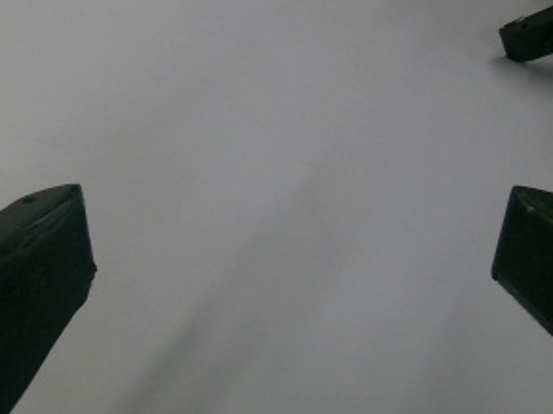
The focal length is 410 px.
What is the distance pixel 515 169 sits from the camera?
0.663 ft

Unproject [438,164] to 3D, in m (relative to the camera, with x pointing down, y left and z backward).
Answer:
(-0.020, -0.077, -0.199)

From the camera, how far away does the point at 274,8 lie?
23.5cm

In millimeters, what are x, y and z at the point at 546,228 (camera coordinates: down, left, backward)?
(4, -50, -78)

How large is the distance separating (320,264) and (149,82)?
12.2 centimetres

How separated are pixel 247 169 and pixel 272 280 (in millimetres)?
52

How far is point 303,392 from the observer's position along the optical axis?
0.149 m

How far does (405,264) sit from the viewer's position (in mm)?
174

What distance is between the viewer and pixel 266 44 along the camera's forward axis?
222 mm

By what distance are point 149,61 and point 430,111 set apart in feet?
0.478

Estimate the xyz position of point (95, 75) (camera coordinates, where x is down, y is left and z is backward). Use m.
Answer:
(-0.066, 0.090, -0.202)

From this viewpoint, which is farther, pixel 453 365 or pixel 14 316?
pixel 453 365

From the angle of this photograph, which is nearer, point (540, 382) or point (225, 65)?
point (540, 382)

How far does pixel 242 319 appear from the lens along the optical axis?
15.8 centimetres

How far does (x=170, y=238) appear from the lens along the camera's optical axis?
169 millimetres

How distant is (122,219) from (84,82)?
3.08 inches

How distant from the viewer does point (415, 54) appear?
0.228 meters

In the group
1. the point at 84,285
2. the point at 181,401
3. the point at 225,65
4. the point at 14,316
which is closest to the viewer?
the point at 14,316

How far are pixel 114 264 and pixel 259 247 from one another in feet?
0.191

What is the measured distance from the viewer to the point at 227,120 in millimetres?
198

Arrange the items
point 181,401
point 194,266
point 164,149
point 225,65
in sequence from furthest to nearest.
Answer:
point 225,65
point 164,149
point 194,266
point 181,401

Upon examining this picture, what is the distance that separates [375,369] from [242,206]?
0.275 ft
